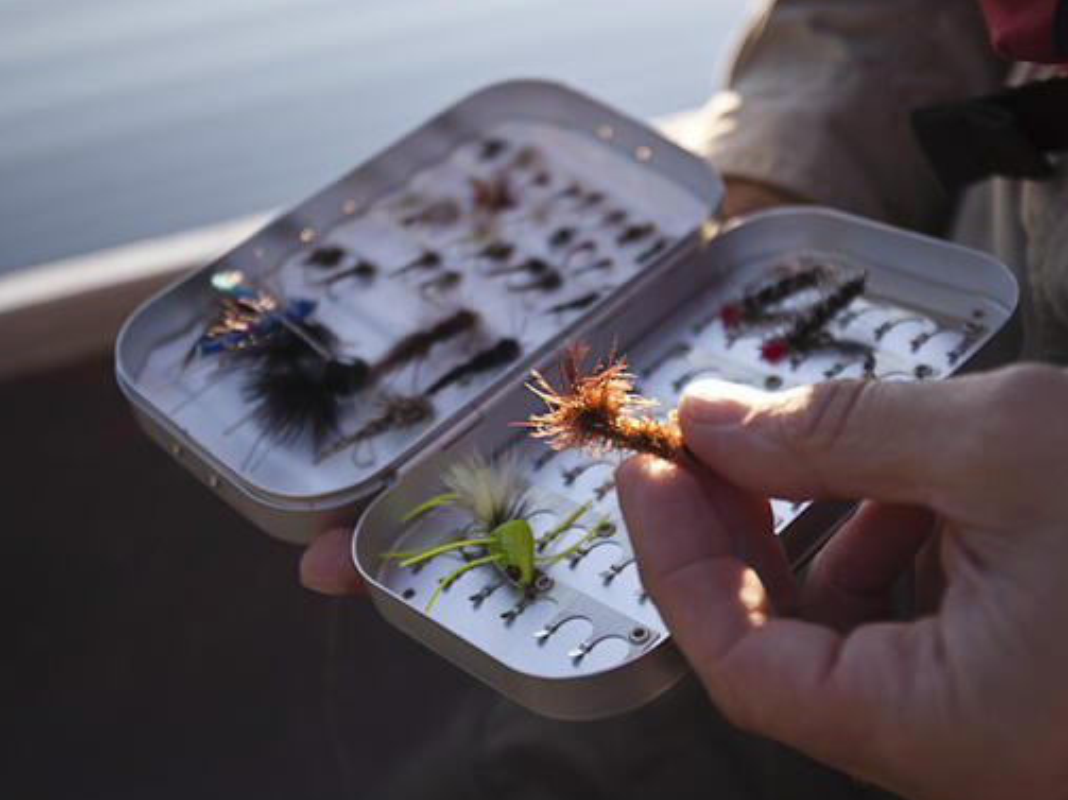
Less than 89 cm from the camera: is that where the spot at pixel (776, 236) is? Yes
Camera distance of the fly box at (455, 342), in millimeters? 417 mm
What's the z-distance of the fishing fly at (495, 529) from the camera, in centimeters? 36.5 cm
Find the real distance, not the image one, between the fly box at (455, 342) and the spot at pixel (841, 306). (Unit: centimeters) 9.3 cm
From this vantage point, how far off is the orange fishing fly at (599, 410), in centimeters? 35.0 cm
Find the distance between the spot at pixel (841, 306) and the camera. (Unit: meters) 0.405 m
